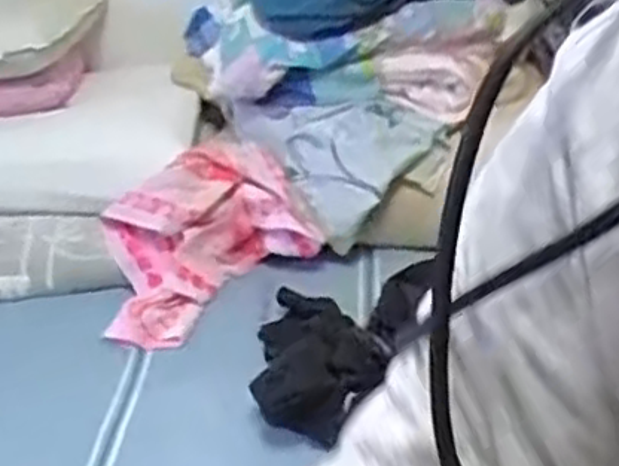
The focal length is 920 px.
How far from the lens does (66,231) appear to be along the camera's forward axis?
150.5 centimetres

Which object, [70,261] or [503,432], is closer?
[503,432]

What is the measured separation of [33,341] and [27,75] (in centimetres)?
44.4

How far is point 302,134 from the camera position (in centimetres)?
147.6

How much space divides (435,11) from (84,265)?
27.22 inches

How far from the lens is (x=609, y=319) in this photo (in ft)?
0.689

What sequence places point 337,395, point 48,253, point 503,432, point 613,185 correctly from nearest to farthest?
point 613,185, point 503,432, point 337,395, point 48,253

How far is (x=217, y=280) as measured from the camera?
146.7 cm

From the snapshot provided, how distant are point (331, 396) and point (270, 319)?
0.987 feet

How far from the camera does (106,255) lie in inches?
58.44

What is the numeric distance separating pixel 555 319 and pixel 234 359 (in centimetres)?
113.7

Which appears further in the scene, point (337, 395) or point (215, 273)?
point (215, 273)

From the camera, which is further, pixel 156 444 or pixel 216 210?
pixel 216 210

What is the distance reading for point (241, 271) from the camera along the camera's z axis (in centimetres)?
148.8

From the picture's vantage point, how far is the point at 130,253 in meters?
1.476

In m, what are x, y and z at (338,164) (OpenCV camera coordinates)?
(0.046, -0.109, 1.474)

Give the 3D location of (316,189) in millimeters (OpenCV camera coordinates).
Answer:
(11, -68, 1469)

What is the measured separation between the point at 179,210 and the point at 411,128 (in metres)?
0.387

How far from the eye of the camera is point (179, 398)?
1.277 meters

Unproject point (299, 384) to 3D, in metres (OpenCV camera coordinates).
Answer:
(-0.012, 0.188, 1.138)

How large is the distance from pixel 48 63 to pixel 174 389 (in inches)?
25.53

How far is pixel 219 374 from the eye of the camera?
1.316 metres

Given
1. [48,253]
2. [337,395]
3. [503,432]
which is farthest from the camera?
[48,253]
